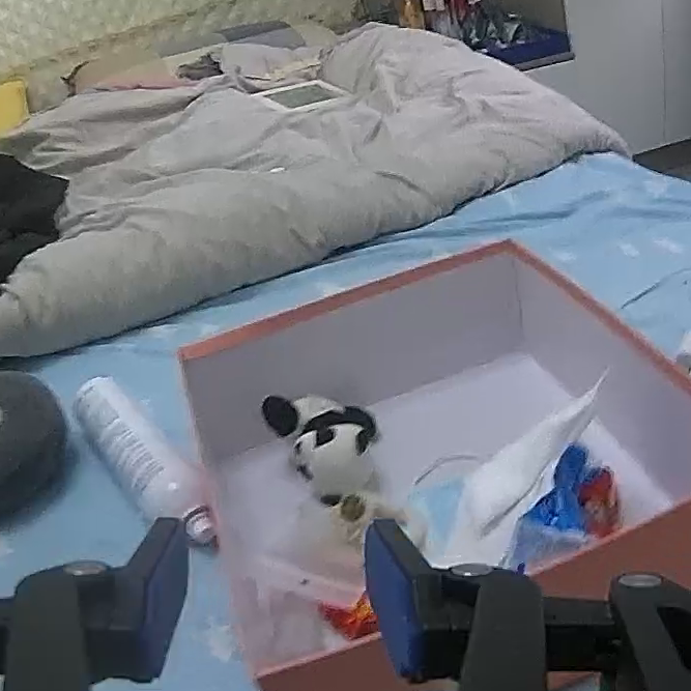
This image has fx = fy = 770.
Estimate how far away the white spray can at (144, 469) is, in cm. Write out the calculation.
Actual size ≈ 5.4 cm
Edges: (124, 490), (170, 445)
Apparent size = √((170 − 124)² + (490 − 445)²) = 64 px
Distance = focal length × actual size ÷ apparent size = 770 × 5.4 ÷ 64 = 65.0 cm
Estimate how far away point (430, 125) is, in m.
1.11
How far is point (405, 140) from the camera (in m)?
1.07
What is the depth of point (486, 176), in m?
0.97
